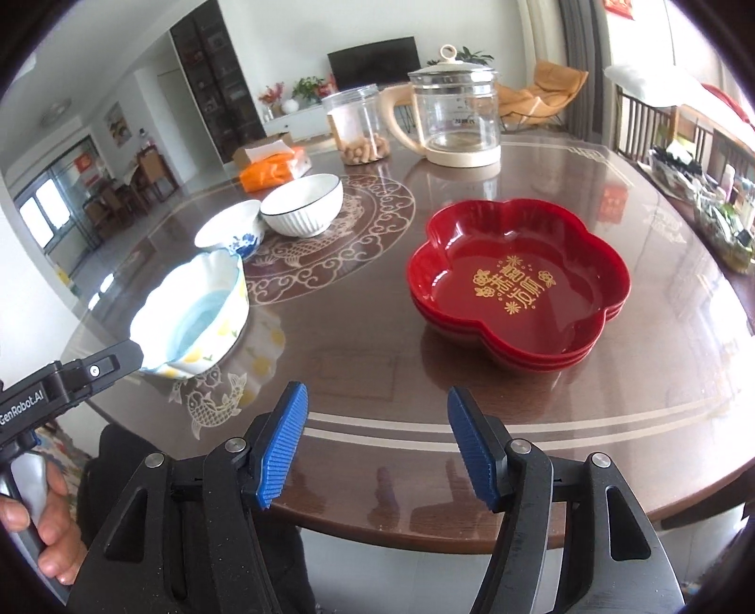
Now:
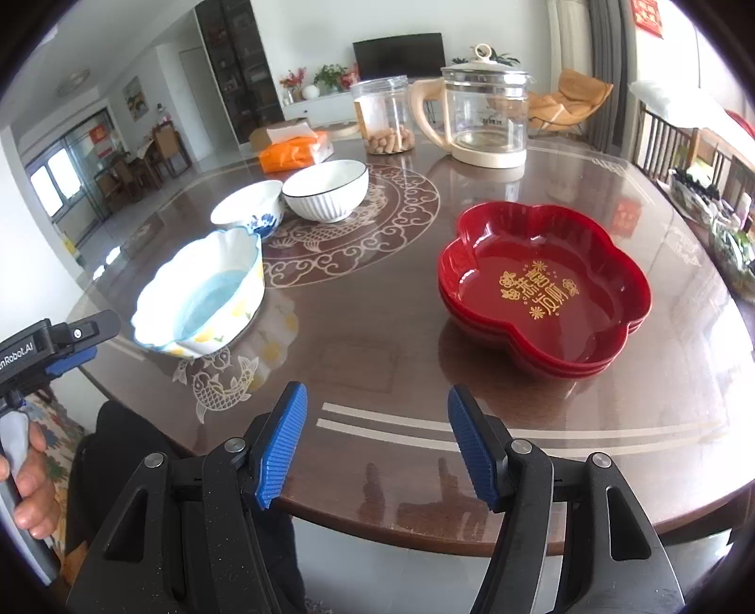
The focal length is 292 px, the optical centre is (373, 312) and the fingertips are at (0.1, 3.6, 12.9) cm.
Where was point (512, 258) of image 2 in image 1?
[486, 256]
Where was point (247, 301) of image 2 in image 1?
[231, 320]
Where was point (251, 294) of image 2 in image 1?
[235, 313]
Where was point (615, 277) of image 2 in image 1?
[591, 265]
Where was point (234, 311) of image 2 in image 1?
[219, 331]
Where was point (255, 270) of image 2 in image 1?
[237, 289]
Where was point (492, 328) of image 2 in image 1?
[463, 327]
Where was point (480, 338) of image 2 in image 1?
[454, 338]
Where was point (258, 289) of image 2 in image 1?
[242, 307]
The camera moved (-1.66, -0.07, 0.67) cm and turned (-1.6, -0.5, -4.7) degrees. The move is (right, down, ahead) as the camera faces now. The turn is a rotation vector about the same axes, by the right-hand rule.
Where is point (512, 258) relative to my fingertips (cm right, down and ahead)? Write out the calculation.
Same point in image 1: (486, 256)
Lens distortion: too large to triangulate
Depth: about 24.1 cm
Right of the camera: about 12.7 cm
Down from the camera: about -4.9 cm
From the fingertips = (right, down, depth) - fingertips = (12.7, -4.9, 24.1) - (0.1, 3.6, 12.9) = (12.6, -8.5, 11.2) cm
Between the fingers? no
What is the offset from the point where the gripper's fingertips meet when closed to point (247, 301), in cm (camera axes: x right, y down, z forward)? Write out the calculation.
Same point in image 1: (231, 320)
Lens distortion: too large to triangulate
Depth: about 24.9 cm
Right of the camera: about -11.5 cm
Down from the camera: about -1.0 cm
From the fingertips = (right, down, depth) - fingertips = (-11.5, -1.0, 24.9) - (0.1, 3.6, 12.9) = (-11.6, -4.6, 12.0) cm
Between the fingers? no
